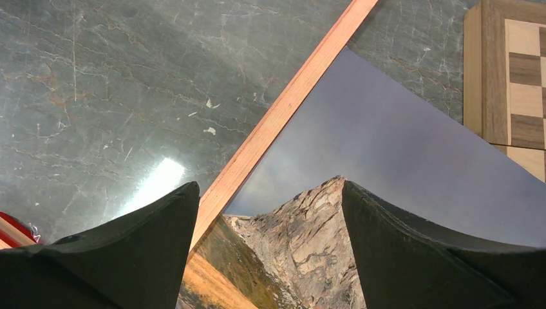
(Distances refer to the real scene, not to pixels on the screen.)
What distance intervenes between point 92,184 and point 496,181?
0.345m

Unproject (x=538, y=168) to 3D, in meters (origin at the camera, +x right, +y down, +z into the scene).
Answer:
(0.232, 0.012, 0.240)

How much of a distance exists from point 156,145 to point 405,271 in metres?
0.219

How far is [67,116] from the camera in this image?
0.240 m

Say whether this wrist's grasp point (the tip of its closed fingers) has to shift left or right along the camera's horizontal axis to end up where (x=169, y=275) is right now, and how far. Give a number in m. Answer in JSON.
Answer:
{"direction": "left", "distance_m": 0.039}

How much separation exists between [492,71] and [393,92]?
0.093 meters

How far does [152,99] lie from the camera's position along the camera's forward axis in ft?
0.813

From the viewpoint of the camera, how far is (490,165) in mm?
238

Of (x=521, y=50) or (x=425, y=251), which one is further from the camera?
(x=521, y=50)

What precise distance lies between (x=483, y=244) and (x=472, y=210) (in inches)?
8.02

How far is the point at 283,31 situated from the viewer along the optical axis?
0.266 metres

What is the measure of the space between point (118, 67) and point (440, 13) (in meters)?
0.320

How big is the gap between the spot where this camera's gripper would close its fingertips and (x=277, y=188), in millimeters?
82

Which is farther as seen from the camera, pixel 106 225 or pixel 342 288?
pixel 342 288

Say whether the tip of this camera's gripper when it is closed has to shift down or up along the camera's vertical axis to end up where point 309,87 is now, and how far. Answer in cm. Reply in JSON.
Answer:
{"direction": "up", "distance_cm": 7.6}

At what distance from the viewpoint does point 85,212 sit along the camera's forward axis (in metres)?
0.231

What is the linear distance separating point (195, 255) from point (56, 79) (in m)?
0.197

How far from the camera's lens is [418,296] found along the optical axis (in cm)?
7.2

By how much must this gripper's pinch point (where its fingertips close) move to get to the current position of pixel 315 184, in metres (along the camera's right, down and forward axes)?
(0.038, 0.007, 0.083)

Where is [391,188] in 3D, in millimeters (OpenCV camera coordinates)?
(100, 27, 232)

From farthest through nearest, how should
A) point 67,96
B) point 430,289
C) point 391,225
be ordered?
point 67,96
point 391,225
point 430,289

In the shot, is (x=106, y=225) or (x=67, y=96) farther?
(x=67, y=96)

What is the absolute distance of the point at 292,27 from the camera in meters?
0.267

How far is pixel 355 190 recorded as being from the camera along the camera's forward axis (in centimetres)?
12.7

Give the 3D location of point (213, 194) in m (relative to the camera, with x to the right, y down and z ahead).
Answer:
(-0.046, 0.031, 0.222)

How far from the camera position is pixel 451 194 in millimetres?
232

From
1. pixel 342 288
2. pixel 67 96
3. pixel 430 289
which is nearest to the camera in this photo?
pixel 430 289
